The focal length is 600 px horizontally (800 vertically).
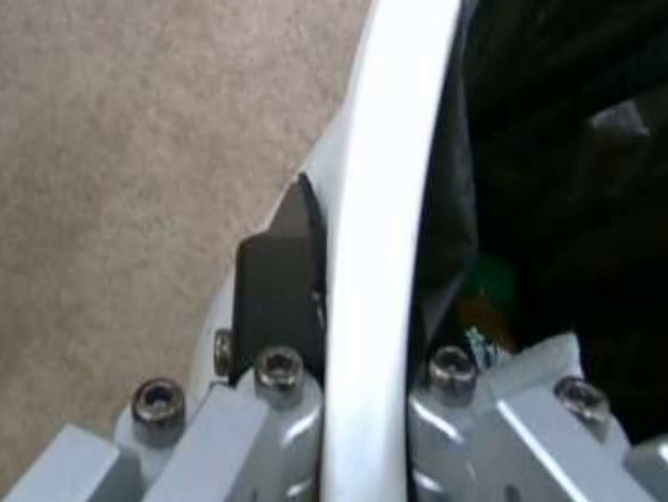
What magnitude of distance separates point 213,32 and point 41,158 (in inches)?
6.52

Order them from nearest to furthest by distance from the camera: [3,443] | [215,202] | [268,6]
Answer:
[3,443] < [215,202] < [268,6]

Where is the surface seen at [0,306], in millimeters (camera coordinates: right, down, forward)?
(-221, 28, 380)

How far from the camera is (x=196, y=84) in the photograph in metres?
0.48

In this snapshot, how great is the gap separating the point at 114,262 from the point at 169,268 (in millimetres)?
39

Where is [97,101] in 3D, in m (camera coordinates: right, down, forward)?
(-0.184, -0.087, 0.452)

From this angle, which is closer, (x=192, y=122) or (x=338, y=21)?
(x=192, y=122)

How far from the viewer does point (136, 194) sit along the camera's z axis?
1.427 ft

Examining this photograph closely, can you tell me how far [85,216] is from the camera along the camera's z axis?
0.42 m

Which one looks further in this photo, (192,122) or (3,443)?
(192,122)

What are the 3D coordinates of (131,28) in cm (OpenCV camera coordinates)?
(-16.9, -13.9, 48.3)

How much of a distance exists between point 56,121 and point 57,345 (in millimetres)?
135

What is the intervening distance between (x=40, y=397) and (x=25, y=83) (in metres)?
0.19

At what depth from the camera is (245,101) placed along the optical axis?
49.0cm

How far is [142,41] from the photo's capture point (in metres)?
0.48

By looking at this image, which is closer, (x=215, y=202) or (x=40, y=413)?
(x=40, y=413)

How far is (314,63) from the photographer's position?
0.52m

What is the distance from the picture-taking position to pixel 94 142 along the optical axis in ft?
1.44

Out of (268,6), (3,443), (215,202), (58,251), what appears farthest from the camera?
(268,6)

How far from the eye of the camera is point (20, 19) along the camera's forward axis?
0.46 m

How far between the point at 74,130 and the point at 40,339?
12.7 centimetres

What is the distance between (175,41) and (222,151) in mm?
89

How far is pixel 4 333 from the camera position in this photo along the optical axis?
1.231ft
